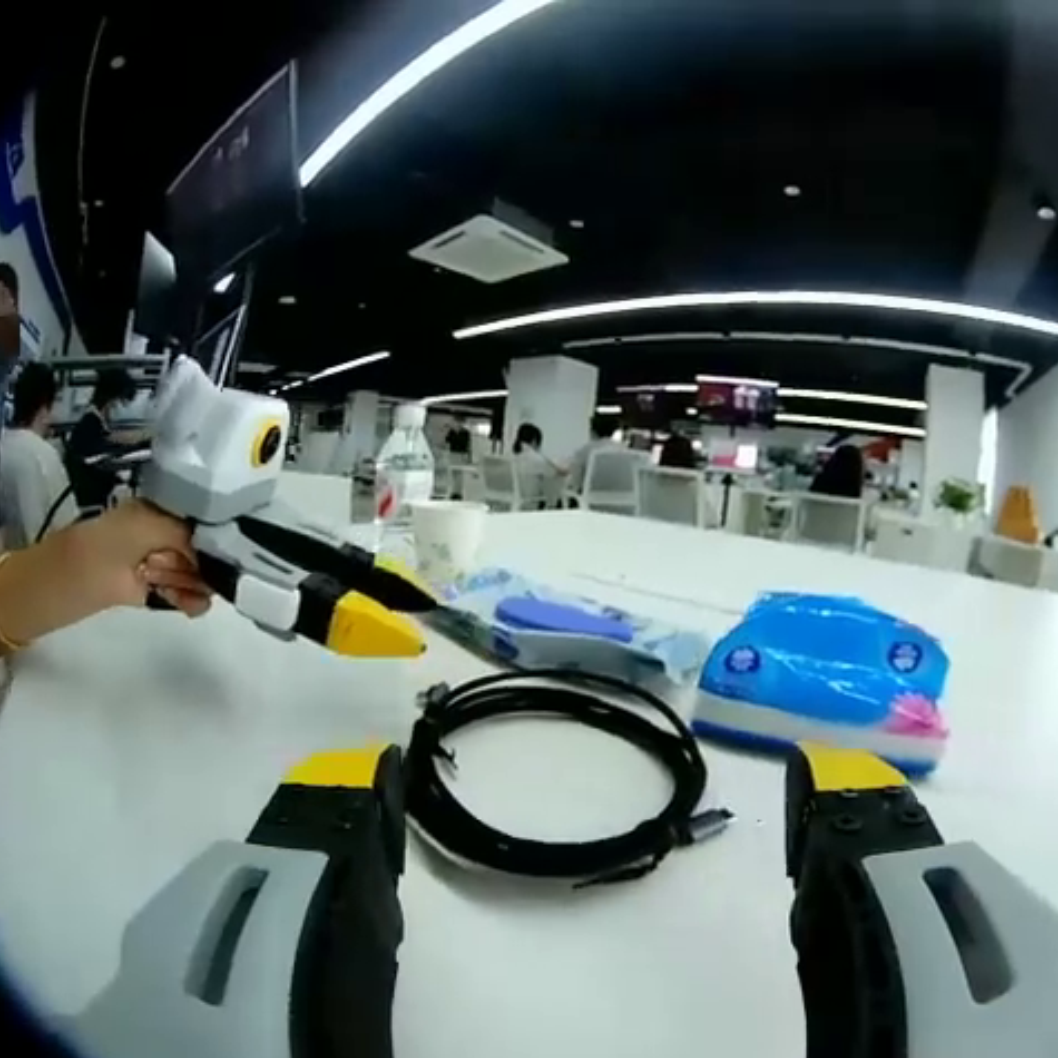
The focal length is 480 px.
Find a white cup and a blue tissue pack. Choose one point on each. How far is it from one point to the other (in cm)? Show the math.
White cup: pixel (446, 524), depth ≈ 39.8 cm
Blue tissue pack: pixel (814, 667), depth ≈ 20.7 cm
Difference in the image plane ≈ 24.4 cm
Depth difference = 39.8 − 20.7 = 19.1 cm
Straight-line distance = √(difference in the image plane² + depth difference²) = √(24.4² + 19.1²) = 31.0 cm
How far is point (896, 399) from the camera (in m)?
4.608
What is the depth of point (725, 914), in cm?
11.2
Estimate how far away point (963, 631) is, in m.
0.396
